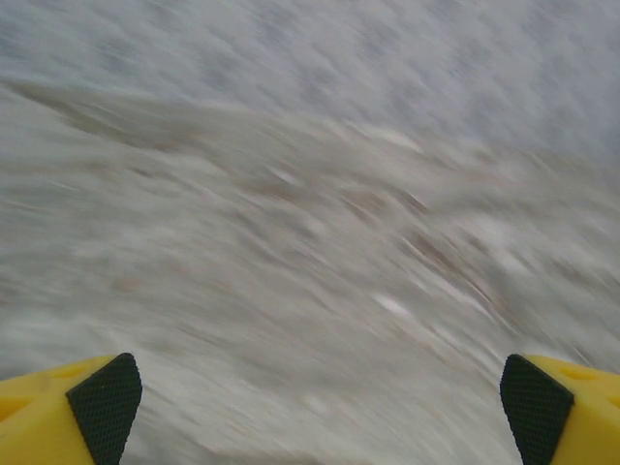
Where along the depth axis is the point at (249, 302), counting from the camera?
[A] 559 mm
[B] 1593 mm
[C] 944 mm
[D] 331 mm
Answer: D
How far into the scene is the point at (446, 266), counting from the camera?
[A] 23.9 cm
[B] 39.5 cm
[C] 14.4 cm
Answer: B
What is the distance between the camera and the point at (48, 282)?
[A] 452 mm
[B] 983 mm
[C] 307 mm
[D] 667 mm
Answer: C
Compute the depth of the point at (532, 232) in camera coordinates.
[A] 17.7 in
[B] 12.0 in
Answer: A
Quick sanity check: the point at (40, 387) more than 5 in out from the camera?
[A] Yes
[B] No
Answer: B
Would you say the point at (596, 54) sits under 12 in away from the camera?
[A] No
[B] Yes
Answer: A
